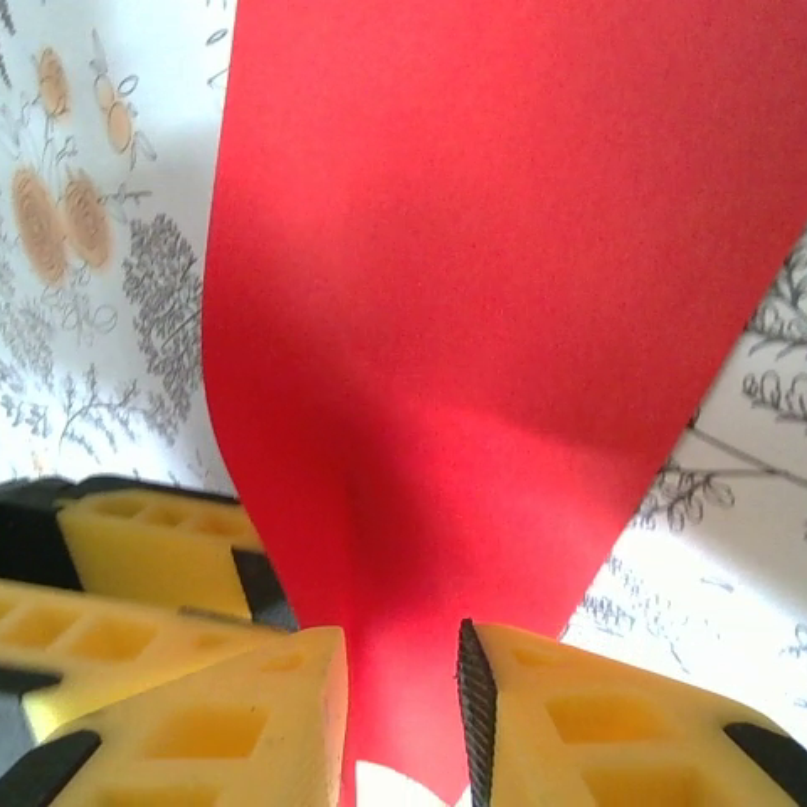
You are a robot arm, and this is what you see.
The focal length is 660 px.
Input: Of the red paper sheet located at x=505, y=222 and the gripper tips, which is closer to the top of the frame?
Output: The red paper sheet located at x=505, y=222
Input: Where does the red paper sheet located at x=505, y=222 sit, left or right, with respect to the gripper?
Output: Right
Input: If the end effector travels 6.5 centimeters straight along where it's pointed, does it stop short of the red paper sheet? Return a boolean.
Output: False
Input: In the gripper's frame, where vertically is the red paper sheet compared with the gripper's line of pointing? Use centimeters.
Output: Up: 5.4 centimeters
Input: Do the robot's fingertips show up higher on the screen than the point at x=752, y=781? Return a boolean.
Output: True
